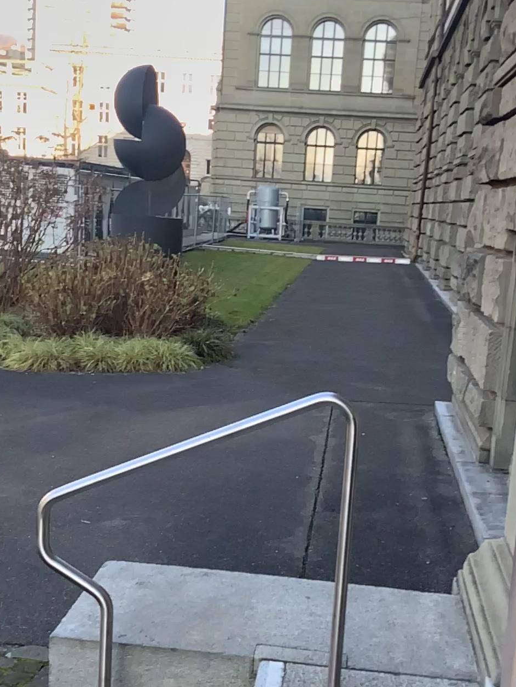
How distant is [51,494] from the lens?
8.83 feet

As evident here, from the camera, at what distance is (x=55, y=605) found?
13.5 ft

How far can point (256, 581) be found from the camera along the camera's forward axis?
355cm

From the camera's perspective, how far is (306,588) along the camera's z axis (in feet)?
11.6

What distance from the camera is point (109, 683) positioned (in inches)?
119
